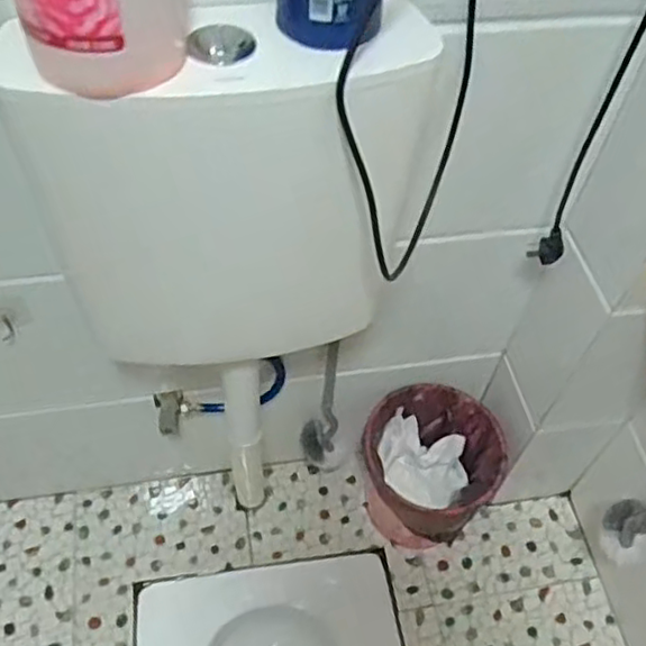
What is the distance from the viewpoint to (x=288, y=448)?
128.6cm

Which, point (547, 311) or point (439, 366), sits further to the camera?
point (439, 366)

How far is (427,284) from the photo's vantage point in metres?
1.25

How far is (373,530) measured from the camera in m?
1.32

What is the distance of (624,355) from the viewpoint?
110.7 centimetres

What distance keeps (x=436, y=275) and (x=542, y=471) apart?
15.92 inches

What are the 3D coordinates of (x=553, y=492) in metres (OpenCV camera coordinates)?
(0.412, 0.304, 1.326)

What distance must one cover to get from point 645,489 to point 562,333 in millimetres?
298

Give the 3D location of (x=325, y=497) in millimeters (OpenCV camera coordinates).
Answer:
(4, 317, 1340)

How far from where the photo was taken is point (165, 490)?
1.33 metres

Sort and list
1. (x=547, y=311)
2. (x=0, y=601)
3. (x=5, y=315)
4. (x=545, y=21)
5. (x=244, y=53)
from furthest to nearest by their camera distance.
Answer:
1. (x=0, y=601)
2. (x=547, y=311)
3. (x=5, y=315)
4. (x=545, y=21)
5. (x=244, y=53)

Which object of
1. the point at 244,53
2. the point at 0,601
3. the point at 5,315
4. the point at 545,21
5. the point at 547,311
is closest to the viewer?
the point at 244,53

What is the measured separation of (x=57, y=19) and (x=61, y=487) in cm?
98.1

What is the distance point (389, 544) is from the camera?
1297mm

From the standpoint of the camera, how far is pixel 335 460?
1248 mm

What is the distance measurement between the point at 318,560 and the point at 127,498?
14.08 inches

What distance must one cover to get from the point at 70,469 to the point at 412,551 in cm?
62.1

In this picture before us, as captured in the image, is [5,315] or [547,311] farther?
[547,311]

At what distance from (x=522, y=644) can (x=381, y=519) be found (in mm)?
304

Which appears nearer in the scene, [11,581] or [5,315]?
[5,315]

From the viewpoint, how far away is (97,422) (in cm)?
130.1

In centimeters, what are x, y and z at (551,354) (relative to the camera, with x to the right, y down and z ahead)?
(32.9, 4.5, 106.6)

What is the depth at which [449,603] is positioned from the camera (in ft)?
4.09
